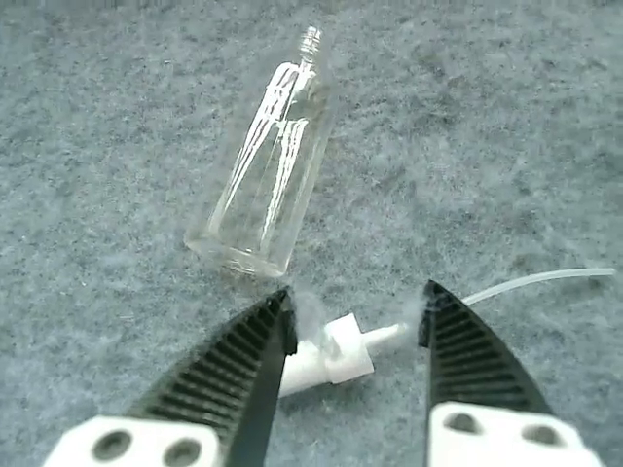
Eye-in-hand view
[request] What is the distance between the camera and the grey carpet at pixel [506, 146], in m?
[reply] 0.203 m
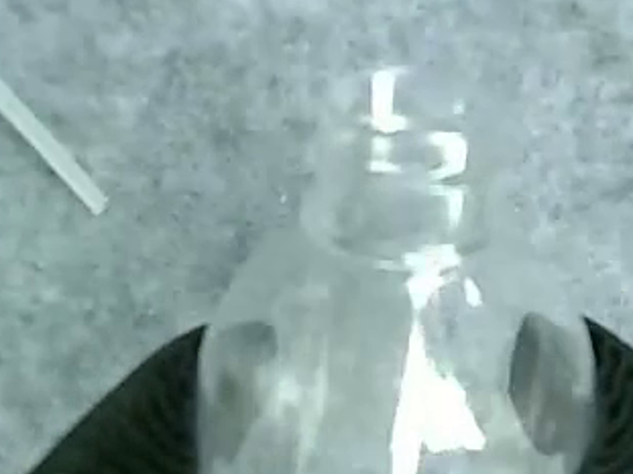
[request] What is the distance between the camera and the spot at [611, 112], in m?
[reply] 0.125 m
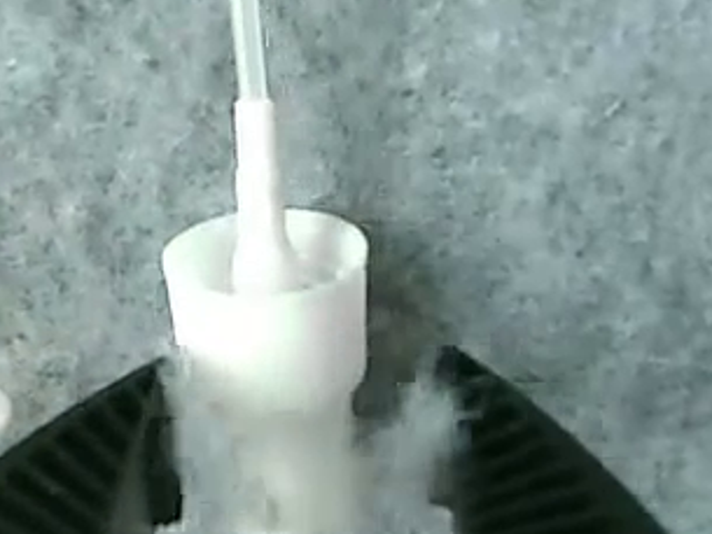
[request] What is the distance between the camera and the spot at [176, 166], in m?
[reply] 0.130 m
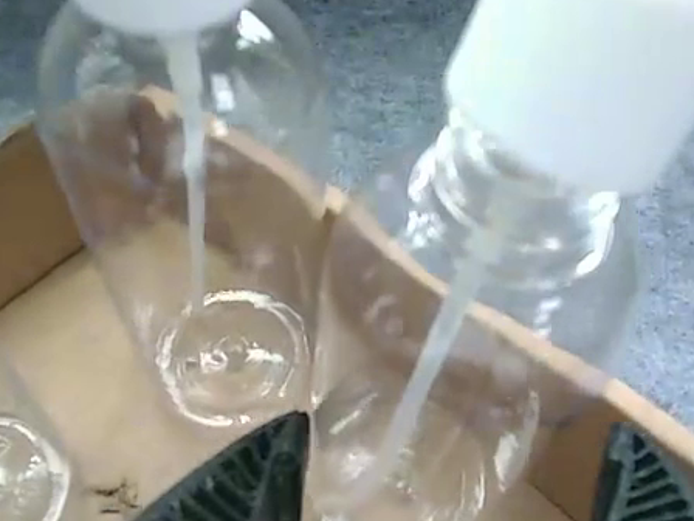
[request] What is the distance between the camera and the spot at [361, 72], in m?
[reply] 0.242 m
